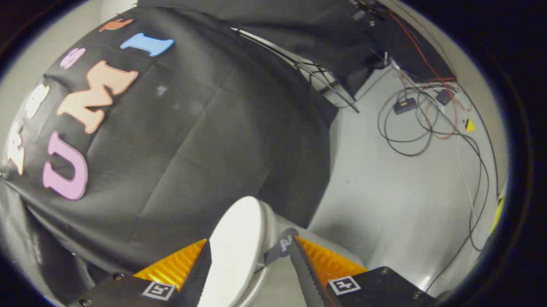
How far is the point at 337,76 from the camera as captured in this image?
0.931 m

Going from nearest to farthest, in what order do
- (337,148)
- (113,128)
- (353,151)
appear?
(113,128)
(353,151)
(337,148)

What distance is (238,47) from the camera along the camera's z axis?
758mm

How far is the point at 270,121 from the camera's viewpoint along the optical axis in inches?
29.91

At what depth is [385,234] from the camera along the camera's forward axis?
1.344 feet

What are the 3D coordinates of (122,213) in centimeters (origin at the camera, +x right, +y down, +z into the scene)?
(-61.2, 26.5, 50.5)

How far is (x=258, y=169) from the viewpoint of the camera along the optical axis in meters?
0.722

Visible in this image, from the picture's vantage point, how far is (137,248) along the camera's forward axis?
50.1 centimetres

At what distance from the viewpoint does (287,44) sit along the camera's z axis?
81.9cm

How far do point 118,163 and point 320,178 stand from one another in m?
0.896

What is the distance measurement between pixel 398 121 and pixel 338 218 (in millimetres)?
507

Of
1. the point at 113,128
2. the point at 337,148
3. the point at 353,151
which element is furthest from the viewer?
the point at 337,148

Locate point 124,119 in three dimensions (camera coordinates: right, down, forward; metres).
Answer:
(-0.588, -0.182, 0.534)

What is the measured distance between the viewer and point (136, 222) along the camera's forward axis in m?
0.524

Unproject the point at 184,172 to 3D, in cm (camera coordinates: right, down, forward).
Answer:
(-33.6, 7.9, 62.3)

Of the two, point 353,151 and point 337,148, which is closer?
point 353,151

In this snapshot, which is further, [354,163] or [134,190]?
[354,163]

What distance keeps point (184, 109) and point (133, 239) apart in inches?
26.63

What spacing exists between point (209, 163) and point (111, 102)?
548 mm

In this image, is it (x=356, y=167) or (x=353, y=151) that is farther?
(x=353, y=151)

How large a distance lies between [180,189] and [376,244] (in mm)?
722

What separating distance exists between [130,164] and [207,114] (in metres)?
0.390

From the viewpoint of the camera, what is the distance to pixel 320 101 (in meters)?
0.991
